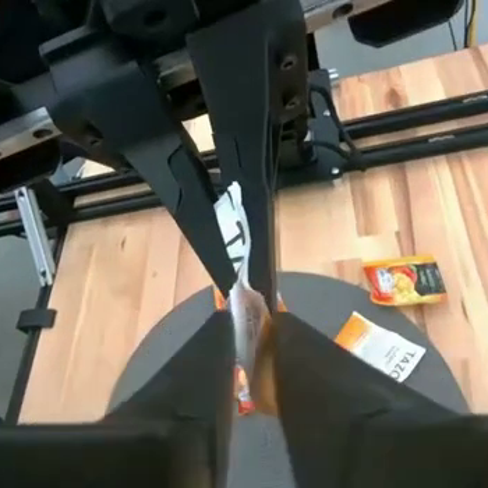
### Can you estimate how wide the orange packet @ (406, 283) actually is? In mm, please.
Approximately 73 millimetres

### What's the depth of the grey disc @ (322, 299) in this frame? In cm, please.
Approximately 50.2 centimetres

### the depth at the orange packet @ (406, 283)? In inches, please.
Approximately 18.6 inches

